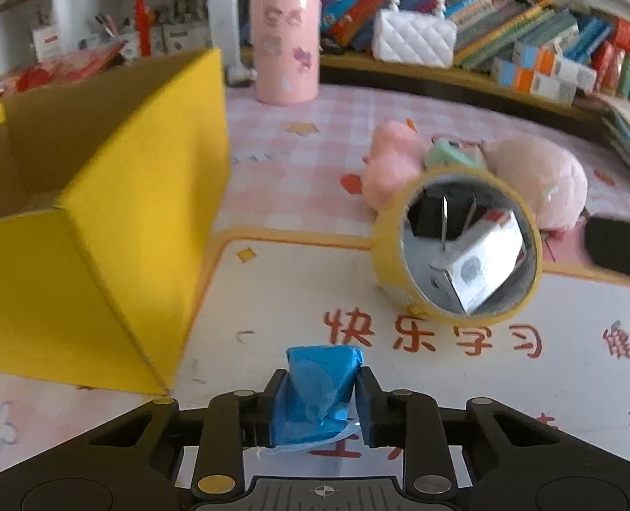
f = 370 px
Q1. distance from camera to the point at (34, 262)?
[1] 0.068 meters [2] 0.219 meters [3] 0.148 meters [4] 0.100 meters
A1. [4] 0.100 meters

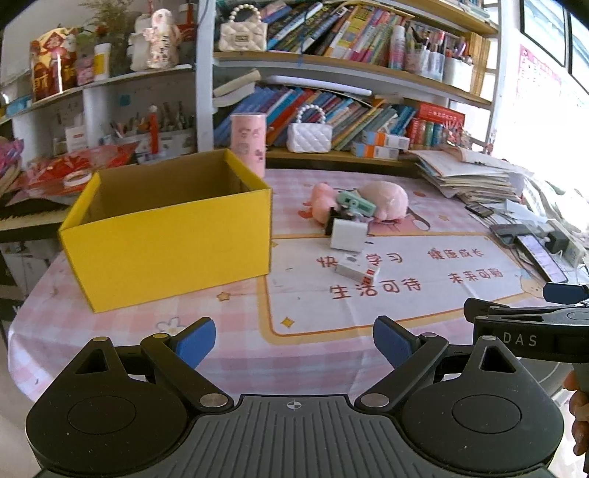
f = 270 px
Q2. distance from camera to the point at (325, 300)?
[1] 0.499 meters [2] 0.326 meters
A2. [2] 0.326 meters

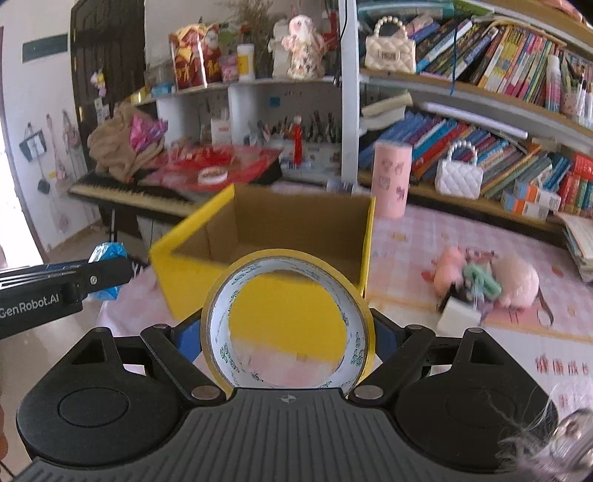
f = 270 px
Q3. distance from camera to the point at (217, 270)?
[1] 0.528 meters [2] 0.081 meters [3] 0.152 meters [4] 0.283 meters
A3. [4] 0.283 meters

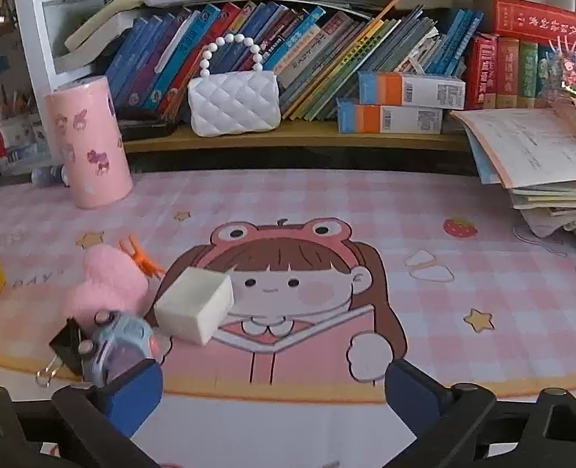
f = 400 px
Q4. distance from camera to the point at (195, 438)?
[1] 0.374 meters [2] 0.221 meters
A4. [2] 0.221 meters

